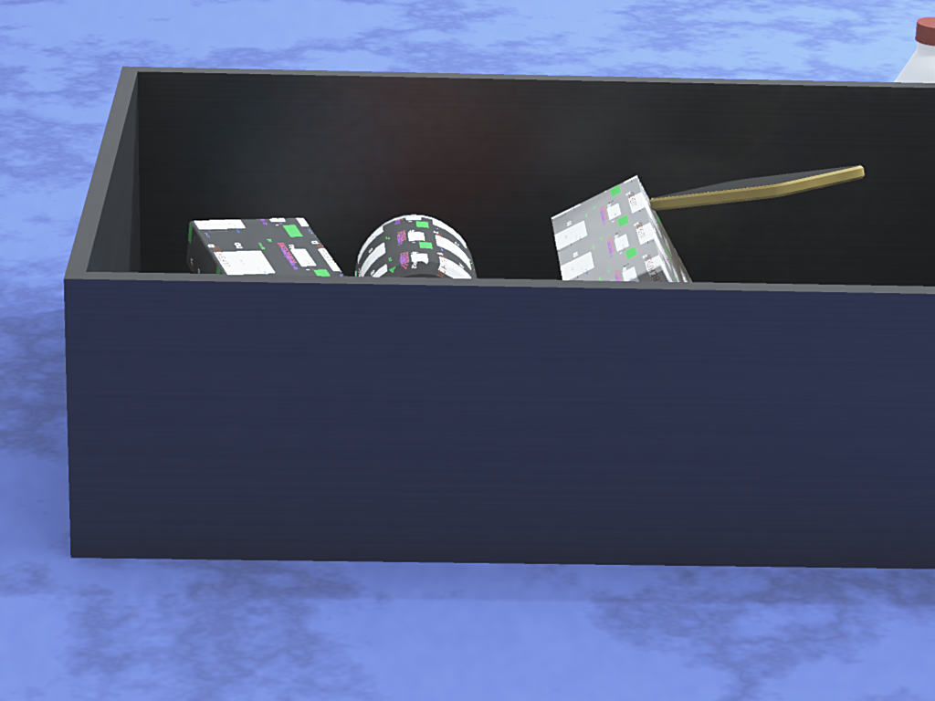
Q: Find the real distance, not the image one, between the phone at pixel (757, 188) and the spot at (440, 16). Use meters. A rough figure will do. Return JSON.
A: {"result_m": 1.0}
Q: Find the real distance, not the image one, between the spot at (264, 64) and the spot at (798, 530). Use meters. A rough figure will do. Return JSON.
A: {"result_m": 1.0}
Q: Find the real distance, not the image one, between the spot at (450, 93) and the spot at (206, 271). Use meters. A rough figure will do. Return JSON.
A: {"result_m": 0.3}
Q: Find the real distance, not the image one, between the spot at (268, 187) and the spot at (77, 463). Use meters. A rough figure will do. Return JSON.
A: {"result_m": 0.4}
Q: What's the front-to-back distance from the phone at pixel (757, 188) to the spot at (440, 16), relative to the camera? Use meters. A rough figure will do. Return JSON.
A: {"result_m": 0.9}
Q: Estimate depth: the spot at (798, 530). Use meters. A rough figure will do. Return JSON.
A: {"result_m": 1.6}
